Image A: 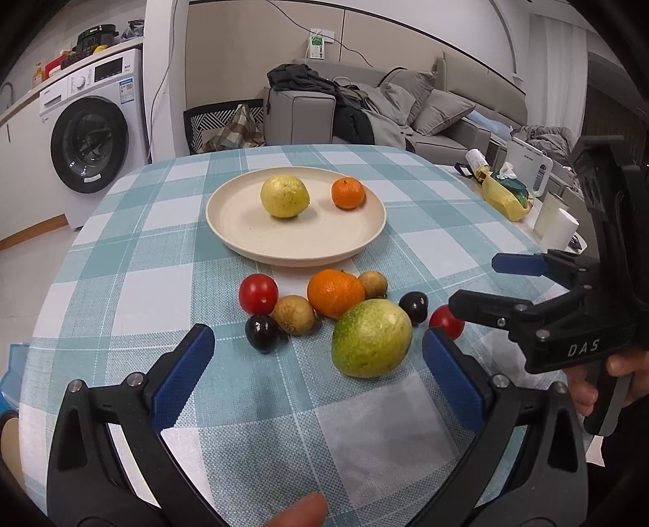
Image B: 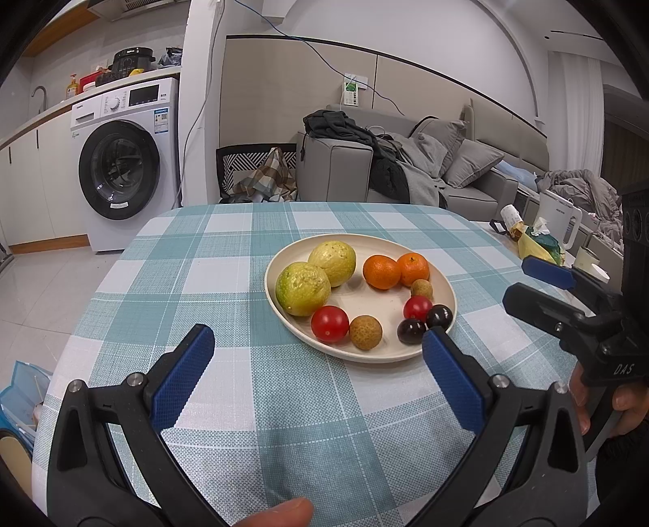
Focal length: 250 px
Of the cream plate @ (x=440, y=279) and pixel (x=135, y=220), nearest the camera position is the cream plate @ (x=440, y=279).
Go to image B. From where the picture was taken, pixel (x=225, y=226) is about 38.3cm away.
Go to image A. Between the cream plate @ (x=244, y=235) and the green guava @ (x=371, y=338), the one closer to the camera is the green guava.
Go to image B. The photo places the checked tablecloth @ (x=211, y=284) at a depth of 25.5cm.
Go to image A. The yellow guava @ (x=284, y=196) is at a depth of 24.5cm.
